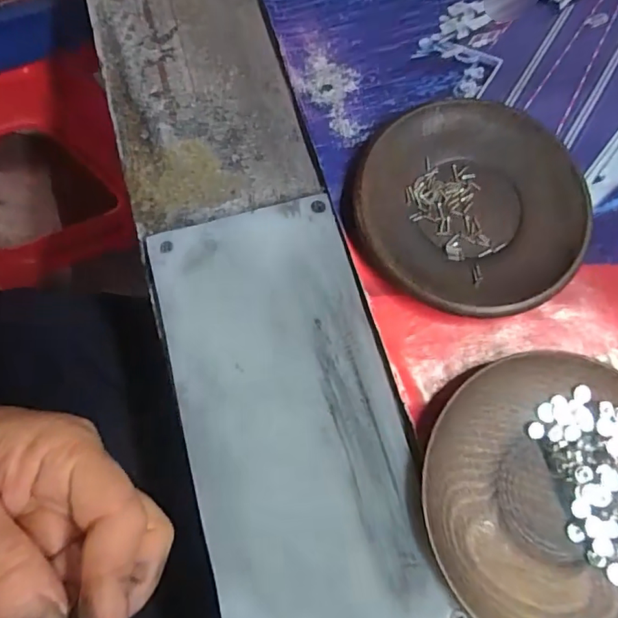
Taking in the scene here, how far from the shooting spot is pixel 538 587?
8.80 inches

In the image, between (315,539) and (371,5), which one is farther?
(371,5)

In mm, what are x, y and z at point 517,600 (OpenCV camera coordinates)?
(83, 113, 221)

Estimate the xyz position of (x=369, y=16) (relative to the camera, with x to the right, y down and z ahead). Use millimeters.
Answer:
(37, -177, 287)

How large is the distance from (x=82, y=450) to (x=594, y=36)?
0.34 m

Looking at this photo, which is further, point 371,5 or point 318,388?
point 371,5

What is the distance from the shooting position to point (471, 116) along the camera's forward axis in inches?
10.15

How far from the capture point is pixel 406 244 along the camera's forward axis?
9.82 inches

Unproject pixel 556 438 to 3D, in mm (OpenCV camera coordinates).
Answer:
(108, 54, 232)

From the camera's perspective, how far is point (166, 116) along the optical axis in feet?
0.91

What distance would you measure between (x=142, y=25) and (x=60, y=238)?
568 mm

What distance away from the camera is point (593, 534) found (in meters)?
0.23

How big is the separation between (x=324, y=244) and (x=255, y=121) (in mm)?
85

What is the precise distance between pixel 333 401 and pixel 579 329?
12.1 cm

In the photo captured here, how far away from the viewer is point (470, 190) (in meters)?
0.26

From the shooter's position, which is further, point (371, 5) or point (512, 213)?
point (371, 5)

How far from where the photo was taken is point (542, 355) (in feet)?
0.76

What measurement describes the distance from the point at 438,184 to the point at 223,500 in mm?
179

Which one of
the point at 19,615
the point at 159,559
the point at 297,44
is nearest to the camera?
the point at 19,615

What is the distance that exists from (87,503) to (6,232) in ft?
3.05

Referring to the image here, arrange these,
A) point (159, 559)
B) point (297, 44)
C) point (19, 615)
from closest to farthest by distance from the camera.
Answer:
1. point (19, 615)
2. point (159, 559)
3. point (297, 44)

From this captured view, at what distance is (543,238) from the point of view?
247 millimetres

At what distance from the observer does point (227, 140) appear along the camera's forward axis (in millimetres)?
275
